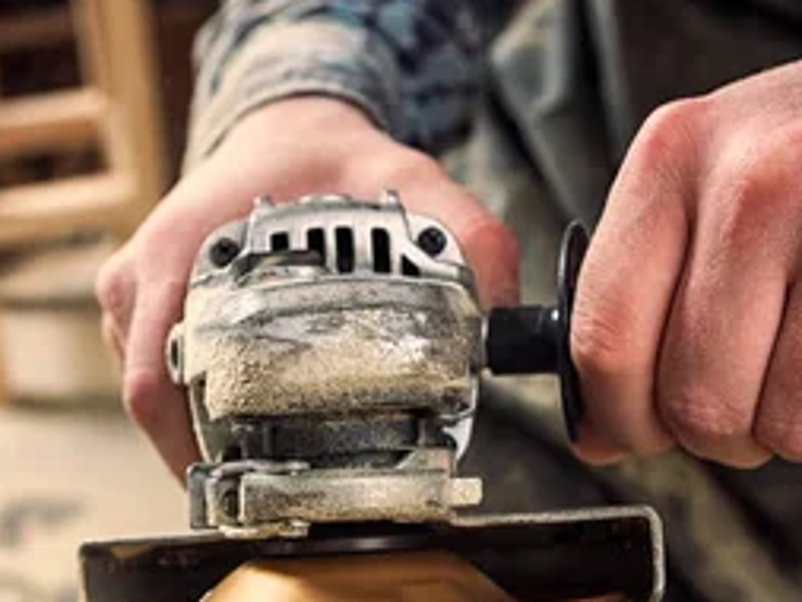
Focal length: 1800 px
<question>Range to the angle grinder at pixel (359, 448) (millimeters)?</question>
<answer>431 mm</answer>
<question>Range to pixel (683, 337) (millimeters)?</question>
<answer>460 mm</answer>
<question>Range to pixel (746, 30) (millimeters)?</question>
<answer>657 mm</answer>
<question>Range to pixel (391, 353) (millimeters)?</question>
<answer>417 mm</answer>
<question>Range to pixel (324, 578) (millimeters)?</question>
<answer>426 mm</answer>
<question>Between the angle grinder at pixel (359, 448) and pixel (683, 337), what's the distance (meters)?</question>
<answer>0.09 m</answer>
